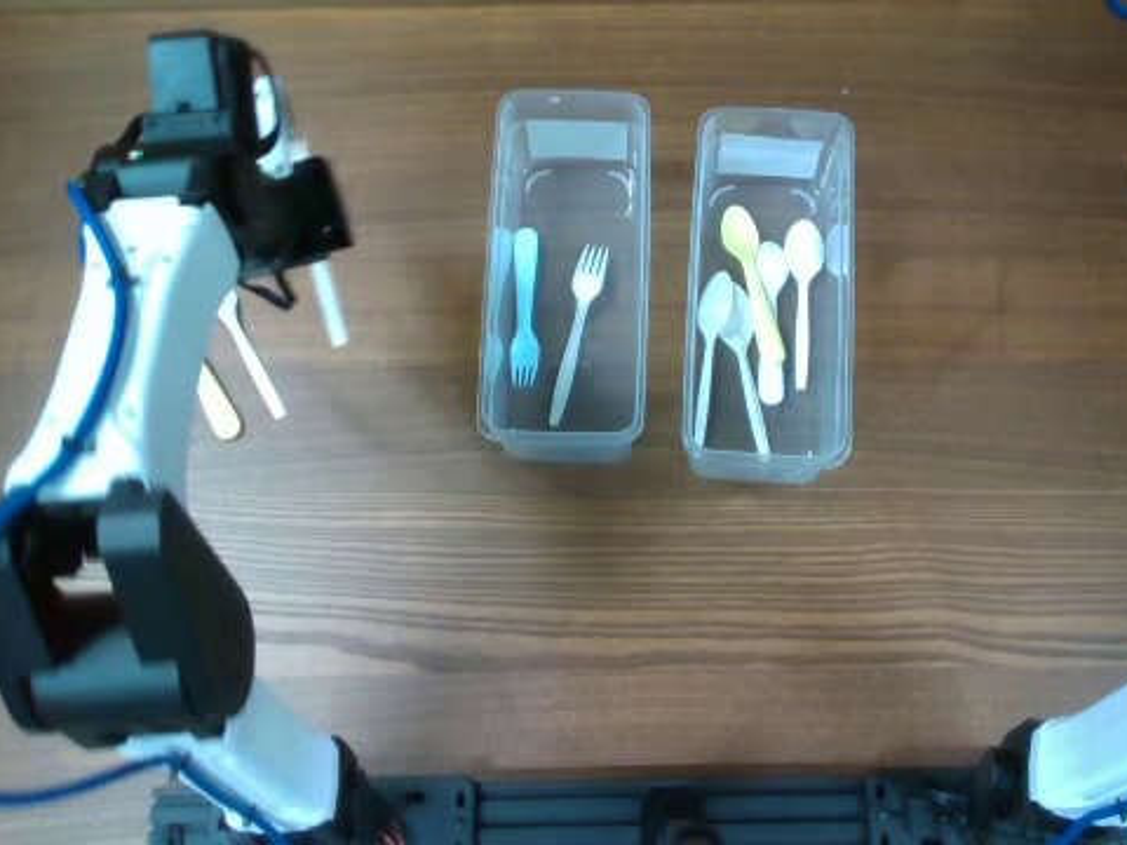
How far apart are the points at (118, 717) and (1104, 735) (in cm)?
51.1
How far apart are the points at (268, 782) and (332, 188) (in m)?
0.39
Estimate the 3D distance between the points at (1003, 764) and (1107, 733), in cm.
12.3
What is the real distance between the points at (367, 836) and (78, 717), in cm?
28.9
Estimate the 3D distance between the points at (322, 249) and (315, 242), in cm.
0.7
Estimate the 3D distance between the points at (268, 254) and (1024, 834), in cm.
64.8
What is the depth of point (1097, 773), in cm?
60.4
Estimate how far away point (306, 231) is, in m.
0.74
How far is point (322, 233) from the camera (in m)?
0.74
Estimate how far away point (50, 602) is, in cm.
47.8
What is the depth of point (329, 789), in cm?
67.2
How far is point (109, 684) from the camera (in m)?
0.46
